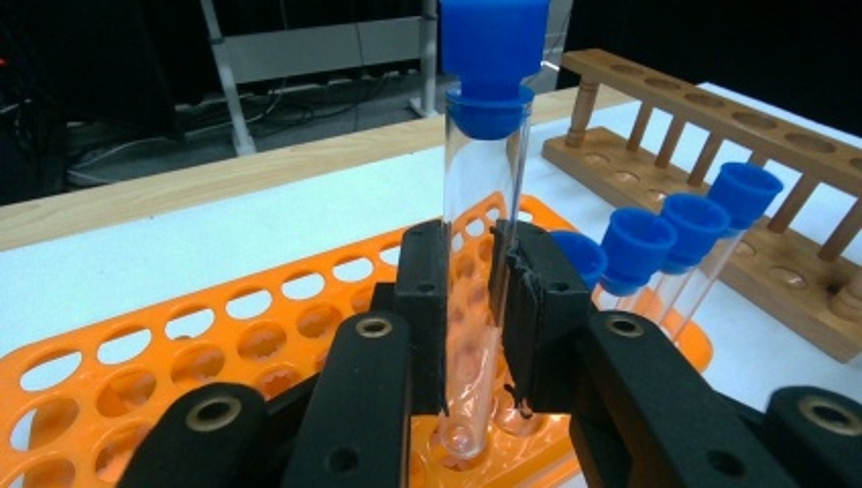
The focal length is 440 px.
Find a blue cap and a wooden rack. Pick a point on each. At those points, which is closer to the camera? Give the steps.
Blue cap: at (639, 240), depth ≈ 10.4 cm
Wooden rack: at (791, 275), depth ≈ 25.0 cm
Depths: 10.4 < 25.0
Answer: blue cap
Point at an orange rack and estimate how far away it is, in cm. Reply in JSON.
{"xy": [90, 381], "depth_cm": 15.0}
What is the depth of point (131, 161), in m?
1.572
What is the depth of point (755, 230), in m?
0.281
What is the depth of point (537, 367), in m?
0.076
